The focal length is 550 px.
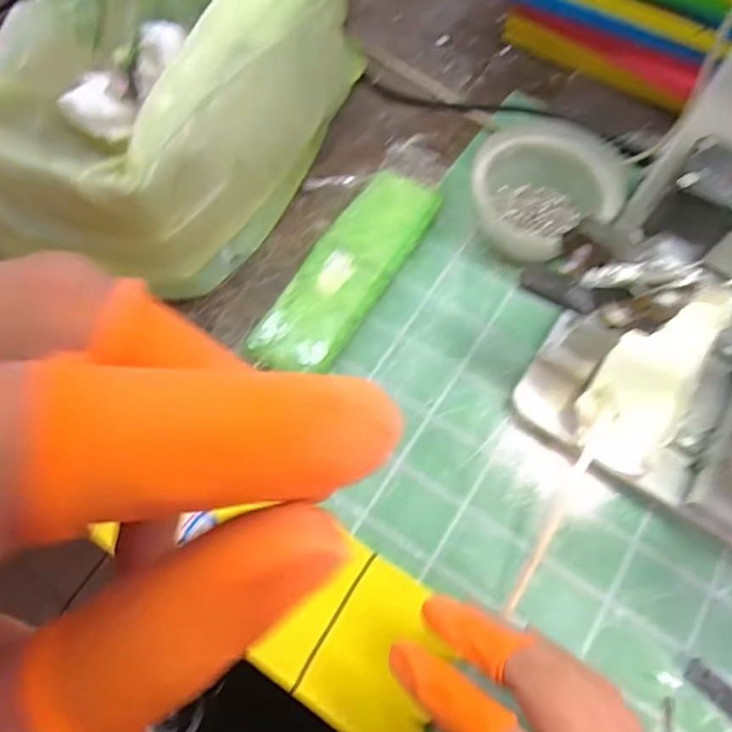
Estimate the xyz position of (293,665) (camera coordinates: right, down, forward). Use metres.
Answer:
(-0.038, 0.158, 0.288)

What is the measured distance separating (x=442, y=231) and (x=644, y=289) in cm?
19.1

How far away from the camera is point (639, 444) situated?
0.324 m

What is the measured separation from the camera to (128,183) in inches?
11.36

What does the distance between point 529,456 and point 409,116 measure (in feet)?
0.966

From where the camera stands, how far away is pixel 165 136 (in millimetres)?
302

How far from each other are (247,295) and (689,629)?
0.345 metres

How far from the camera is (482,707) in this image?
20.1 cm

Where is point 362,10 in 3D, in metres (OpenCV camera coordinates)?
(-0.004, -0.327, 0.502)

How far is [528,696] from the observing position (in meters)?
0.203

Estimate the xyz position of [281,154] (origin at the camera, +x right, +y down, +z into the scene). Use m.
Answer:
(-0.060, -0.150, 0.386)

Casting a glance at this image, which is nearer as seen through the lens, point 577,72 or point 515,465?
point 515,465

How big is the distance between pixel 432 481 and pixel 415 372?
0.073 m

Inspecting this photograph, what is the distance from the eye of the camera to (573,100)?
18.16 inches

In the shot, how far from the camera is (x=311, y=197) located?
41.9 cm

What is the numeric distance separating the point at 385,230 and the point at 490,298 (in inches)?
3.56

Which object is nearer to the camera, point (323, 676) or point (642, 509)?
point (323, 676)

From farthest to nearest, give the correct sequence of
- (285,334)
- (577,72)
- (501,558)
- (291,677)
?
(577,72) → (285,334) → (501,558) → (291,677)

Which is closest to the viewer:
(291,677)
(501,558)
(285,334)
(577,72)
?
(291,677)

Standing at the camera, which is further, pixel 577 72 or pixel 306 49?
pixel 577 72

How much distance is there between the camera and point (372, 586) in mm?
305

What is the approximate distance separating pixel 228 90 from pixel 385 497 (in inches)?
10.22

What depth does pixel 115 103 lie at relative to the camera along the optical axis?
1.131ft
